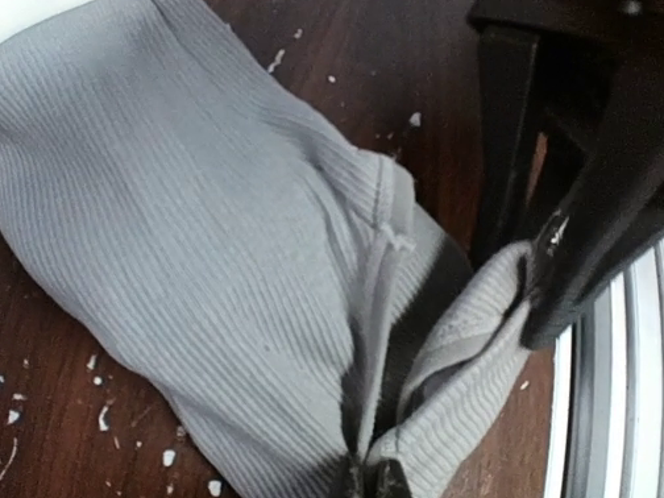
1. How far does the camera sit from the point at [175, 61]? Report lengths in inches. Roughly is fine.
5in, roughly.
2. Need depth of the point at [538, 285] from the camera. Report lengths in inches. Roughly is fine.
It's 4in away.
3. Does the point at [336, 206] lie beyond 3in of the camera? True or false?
True.
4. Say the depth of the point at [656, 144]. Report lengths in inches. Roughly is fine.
It's 3in away.
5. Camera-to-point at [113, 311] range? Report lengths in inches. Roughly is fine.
I'd say 3in.
